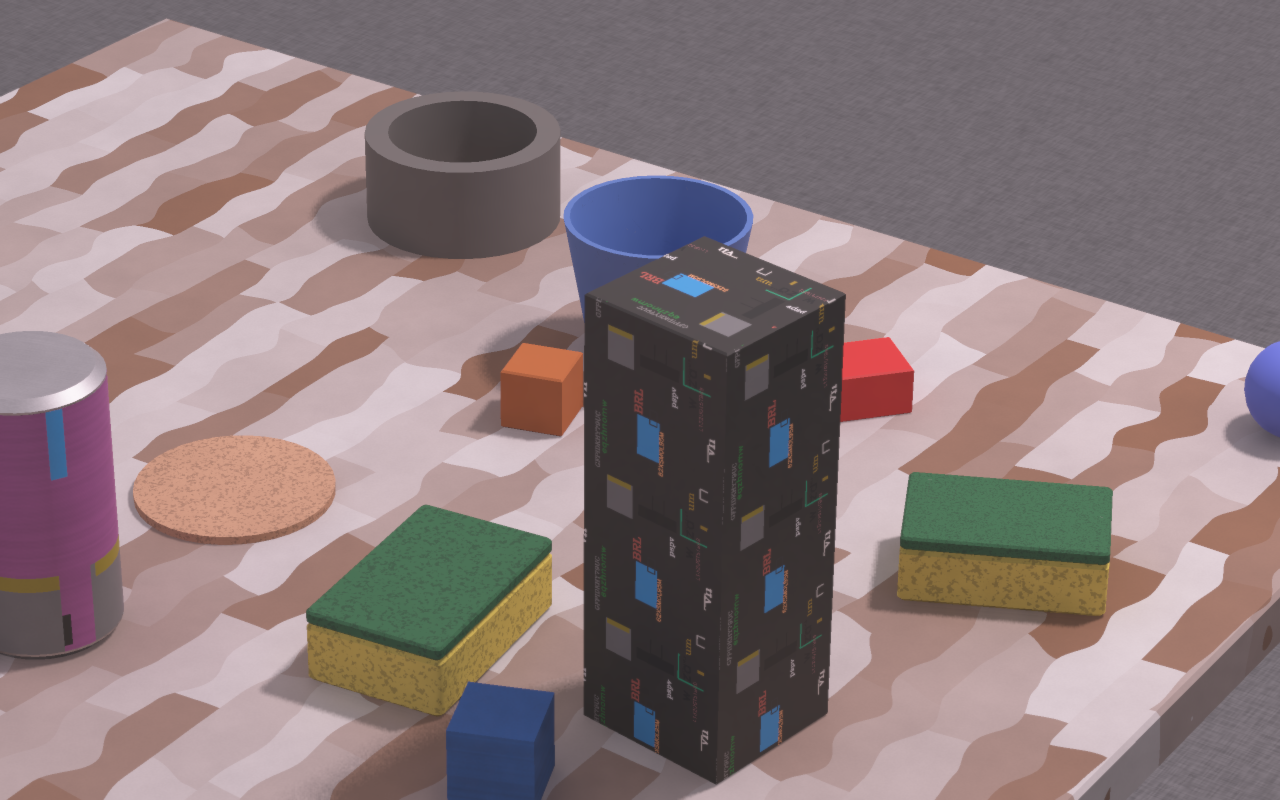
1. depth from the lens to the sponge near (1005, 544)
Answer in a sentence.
The depth is 4.8 ft.
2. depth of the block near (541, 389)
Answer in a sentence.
The depth is 5.2 ft.
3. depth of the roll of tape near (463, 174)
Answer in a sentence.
The depth is 5.7 ft.
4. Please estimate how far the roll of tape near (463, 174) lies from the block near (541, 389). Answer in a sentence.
It's about 0.6 ft.
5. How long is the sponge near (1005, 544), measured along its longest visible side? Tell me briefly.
Probably 0.3 ft.
